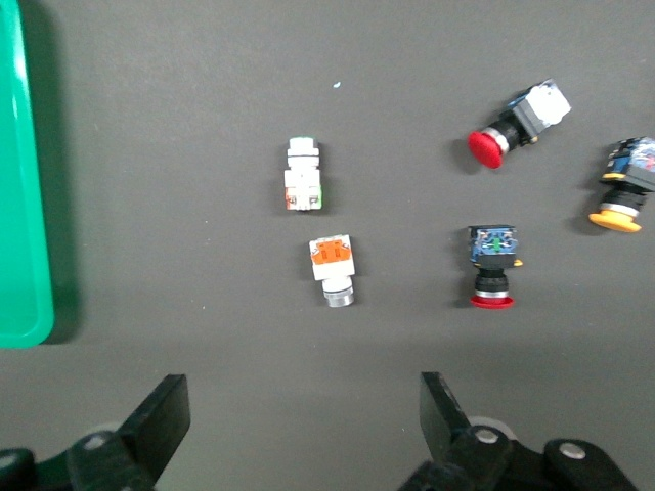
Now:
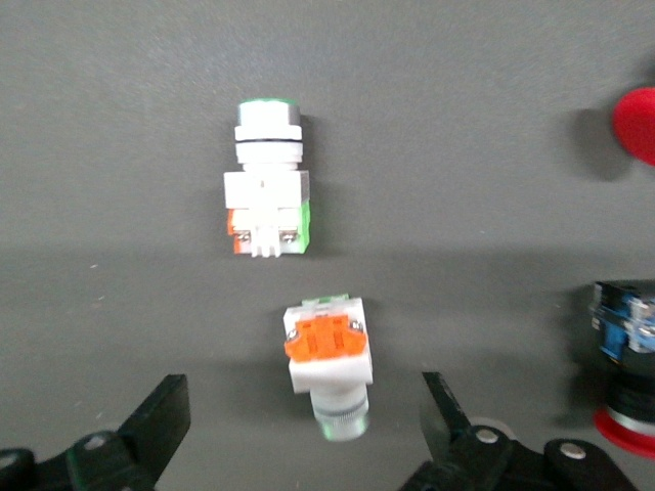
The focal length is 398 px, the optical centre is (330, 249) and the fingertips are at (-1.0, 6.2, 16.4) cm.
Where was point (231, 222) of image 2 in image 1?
[287, 193]
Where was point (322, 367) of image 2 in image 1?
[329, 266]
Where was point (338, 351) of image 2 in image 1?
[337, 258]
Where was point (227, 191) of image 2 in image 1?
[285, 179]
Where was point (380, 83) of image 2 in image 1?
[355, 127]
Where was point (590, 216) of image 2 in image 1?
[462, 192]
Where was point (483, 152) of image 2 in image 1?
[407, 160]
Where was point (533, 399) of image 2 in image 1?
[440, 291]
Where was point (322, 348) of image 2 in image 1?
[329, 256]
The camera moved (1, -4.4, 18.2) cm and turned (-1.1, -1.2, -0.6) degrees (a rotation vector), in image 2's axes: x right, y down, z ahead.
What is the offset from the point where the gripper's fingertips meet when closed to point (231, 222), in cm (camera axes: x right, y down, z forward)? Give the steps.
In image 1: (287, 193)
Lens distortion: small
With the camera's turn undone = (287, 193) rotated by (1.1, 1.2, 0.6) degrees = (296, 185)
Disparity in x = 296 - 231 = 65 px
Pixels from centre = 296 - 330 = -34 px
Depth = (focal length * move right - pixels from centre * move ahead) / disparity = (398 * 1 - (-34) * 18.2) / 65 = (398 - (-618.8)) / 65 = 1016.8 / 65 = 15.6 cm
Right of the camera = (x - centre x) * depth / focal length = (231 - 330) * 15.6 / 398 = -3.9 cm
Down from the camera = (y - centre y) * depth / focal length = (222 - 249) * 15.6 / 398 = -1.1 cm
Offset = (right, down, depth) - fingertips = (-3.9, -1.1, 15.6) - (-1.0, 6.2, 16.4) = (-2.9, -7.3, -0.8) cm
Between the fingers? no
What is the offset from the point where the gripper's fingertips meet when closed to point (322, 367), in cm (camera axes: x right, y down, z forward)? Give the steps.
In image 1: (329, 266)
Lens distortion: small
With the camera's turn undone = (329, 266) rotated by (1.1, 1.2, 0.6) degrees = (337, 258)
Disparity in y = 258 - 367 = -109 px
Pixels from centre = 258 - 249 = 9 px
Depth = (focal length * move down - pixels from centre * move ahead) / disparity = (398 * (-4.4) - 9 * 18.2) / (-109) = (-1751.2 - 163.8) / (-109) = -1915 / (-109) = 17.6 cm
Right of the camera = (x - centre x) * depth / focal length = (322 - 330) * 17.6 / 398 = -0.4 cm
Down from the camera = (y - centre y) * depth / focal length = (367 - 249) * 17.6 / 398 = 5.2 cm
Offset = (right, down, depth) - fingertips = (-0.4, 5.2, 17.6) - (-1.0, 6.2, 16.4) = (0.6, -1.0, 1.2) cm
Between the fingers? maybe
